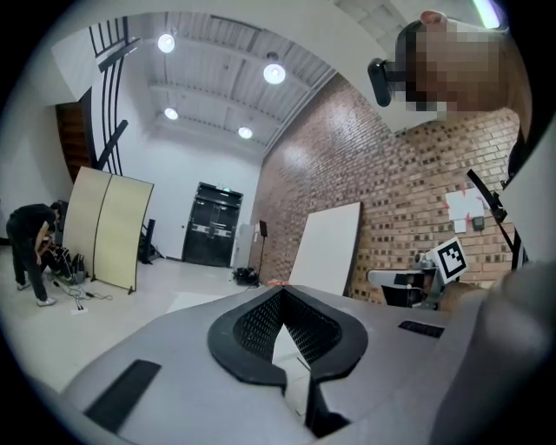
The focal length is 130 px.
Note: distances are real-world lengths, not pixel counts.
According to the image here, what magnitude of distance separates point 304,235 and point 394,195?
1278 mm

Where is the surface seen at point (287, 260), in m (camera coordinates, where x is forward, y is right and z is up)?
(2.456, 0.120, -0.753)

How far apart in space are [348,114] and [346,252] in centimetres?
221.5

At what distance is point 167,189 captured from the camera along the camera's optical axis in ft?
13.579

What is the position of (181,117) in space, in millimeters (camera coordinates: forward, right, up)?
(4227, -4602, 4782)

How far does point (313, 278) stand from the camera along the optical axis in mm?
1425

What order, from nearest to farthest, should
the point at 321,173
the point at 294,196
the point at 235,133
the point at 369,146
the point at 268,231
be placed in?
the point at 369,146 < the point at 321,173 < the point at 294,196 < the point at 268,231 < the point at 235,133

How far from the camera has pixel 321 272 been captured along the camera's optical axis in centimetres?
137.2

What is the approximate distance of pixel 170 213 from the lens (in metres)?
4.187

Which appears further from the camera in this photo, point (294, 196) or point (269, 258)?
point (269, 258)

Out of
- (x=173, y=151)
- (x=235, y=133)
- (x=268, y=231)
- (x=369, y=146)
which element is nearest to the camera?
(x=369, y=146)

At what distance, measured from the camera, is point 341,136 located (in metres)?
1.786

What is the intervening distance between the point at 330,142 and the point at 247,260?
4.348 m

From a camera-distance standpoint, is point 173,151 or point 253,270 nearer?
point 253,270

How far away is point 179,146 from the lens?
14.378ft

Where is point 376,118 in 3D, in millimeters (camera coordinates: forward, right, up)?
(1231, 1259, 1353)

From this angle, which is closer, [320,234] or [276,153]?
[320,234]

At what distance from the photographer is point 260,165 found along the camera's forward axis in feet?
20.553

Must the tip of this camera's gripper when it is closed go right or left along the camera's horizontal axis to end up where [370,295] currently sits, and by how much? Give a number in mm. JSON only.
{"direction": "right", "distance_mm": 856}

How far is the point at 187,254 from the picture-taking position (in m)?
4.435

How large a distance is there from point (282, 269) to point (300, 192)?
1581 millimetres

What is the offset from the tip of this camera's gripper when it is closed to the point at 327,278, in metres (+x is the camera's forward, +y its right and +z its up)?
(1.142, 0.478, -0.541)

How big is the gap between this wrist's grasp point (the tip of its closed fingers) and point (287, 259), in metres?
2.450

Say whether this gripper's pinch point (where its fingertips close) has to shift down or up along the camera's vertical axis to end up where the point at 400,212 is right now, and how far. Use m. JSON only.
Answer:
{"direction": "up", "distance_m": 0.132}

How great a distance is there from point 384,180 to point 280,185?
2742mm

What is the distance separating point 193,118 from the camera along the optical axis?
4.386m

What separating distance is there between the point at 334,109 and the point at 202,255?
20.184 feet
